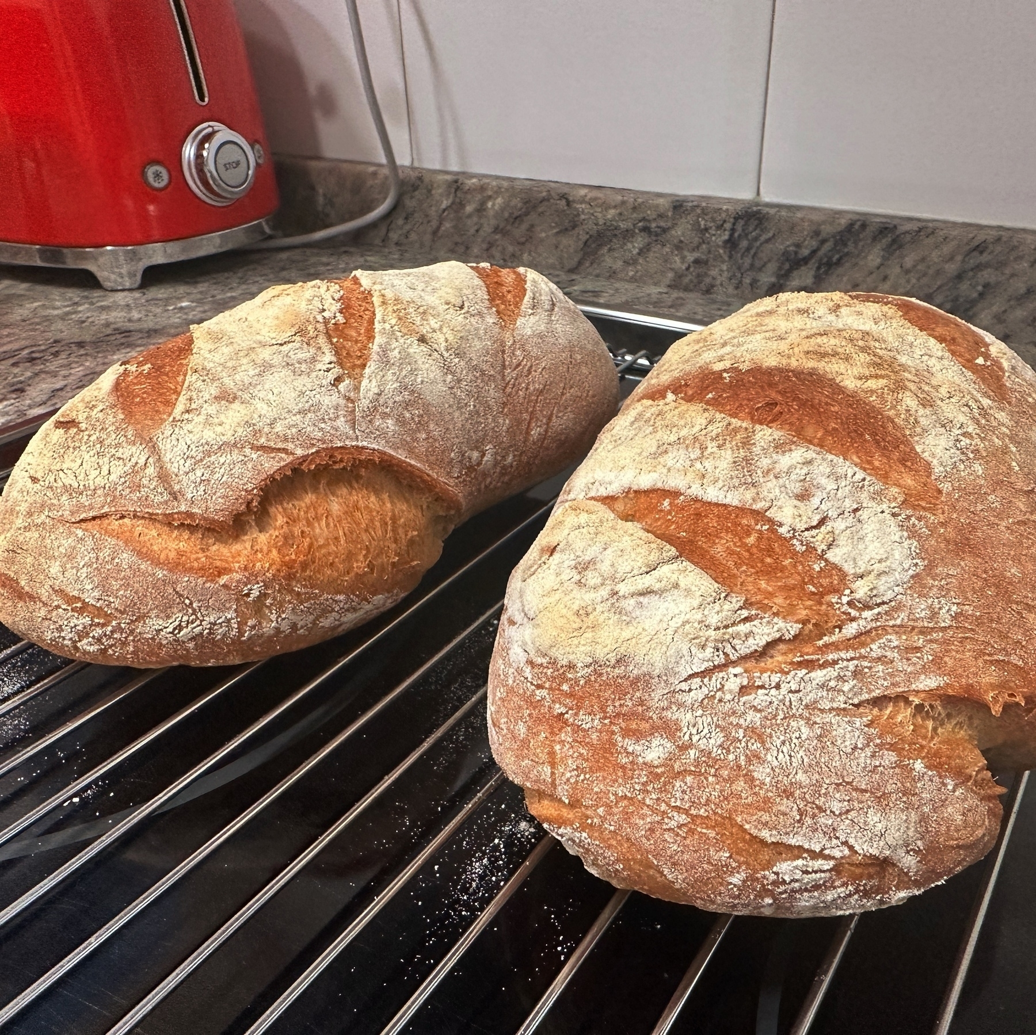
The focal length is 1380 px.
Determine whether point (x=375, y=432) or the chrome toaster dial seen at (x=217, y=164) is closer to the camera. point (x=375, y=432)
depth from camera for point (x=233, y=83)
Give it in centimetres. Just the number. 68.8
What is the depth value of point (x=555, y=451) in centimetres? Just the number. 52.3
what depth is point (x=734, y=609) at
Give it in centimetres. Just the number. 38.7
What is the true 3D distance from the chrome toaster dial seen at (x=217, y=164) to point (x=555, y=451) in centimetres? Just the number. 27.1
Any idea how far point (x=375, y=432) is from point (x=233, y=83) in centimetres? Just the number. 30.4
